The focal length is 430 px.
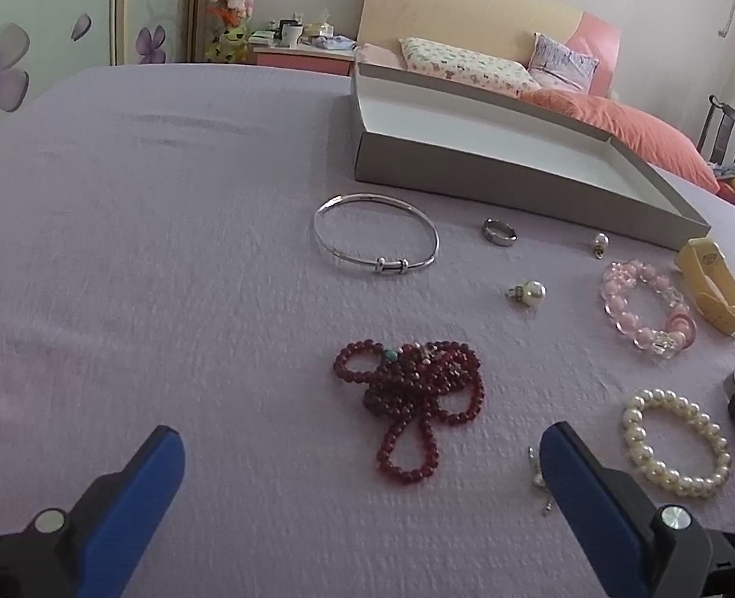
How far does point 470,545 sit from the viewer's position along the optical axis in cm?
11.9

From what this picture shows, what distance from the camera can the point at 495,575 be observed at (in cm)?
11.1

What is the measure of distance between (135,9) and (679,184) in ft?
5.758

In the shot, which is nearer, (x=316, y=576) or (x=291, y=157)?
(x=316, y=576)

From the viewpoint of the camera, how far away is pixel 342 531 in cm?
11.6

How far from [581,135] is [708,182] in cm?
120.3

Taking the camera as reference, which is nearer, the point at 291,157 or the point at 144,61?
the point at 291,157

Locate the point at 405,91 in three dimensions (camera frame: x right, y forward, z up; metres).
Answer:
(0.039, 0.409, 0.216)

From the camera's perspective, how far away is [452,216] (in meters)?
0.260

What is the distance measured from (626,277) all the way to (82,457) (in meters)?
0.297

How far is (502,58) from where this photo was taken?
78.36 inches

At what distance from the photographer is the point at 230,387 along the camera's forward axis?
0.478 ft

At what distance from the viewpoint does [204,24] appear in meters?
1.716

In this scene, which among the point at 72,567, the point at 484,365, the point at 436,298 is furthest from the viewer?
the point at 436,298

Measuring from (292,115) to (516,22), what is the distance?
2.181 m

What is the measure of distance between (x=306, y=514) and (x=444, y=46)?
223.5 cm

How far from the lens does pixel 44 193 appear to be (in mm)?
208

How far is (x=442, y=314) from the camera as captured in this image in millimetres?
193

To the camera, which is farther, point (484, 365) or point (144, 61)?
point (144, 61)

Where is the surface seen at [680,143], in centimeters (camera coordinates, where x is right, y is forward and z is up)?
(110.1, 114.2, 55.6)

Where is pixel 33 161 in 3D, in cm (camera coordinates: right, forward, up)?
(-24.7, 23.5, 10.4)

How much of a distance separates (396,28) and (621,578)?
2320mm

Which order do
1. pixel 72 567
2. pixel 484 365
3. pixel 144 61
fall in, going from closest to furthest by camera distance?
pixel 72 567
pixel 484 365
pixel 144 61
